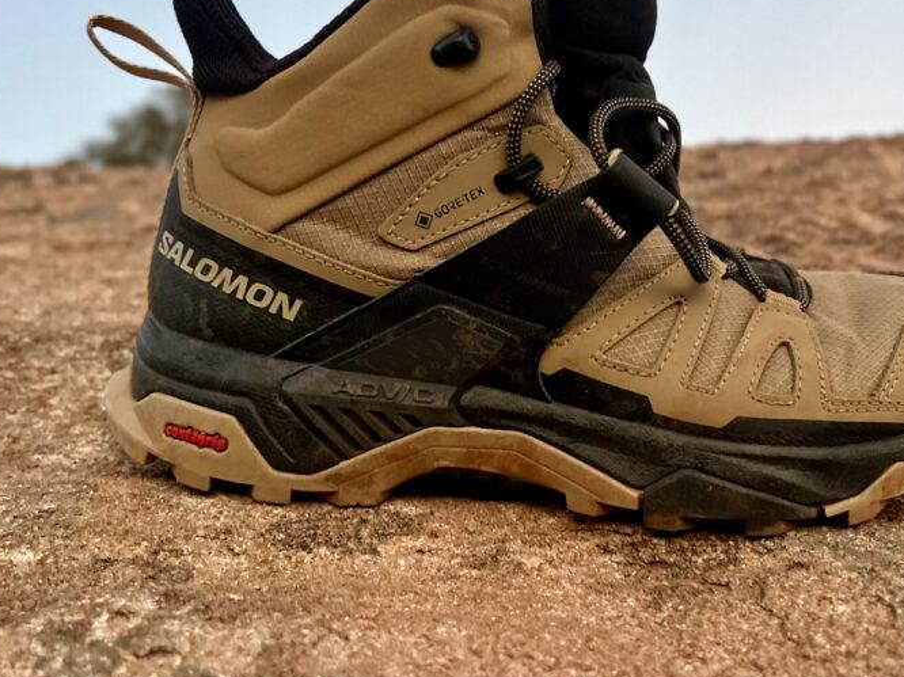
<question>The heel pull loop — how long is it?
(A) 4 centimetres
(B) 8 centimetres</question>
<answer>(A)</answer>
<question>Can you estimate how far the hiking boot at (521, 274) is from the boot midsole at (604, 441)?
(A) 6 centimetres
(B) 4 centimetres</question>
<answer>(A)</answer>
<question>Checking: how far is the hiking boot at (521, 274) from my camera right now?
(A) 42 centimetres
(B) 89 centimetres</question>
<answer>(A)</answer>
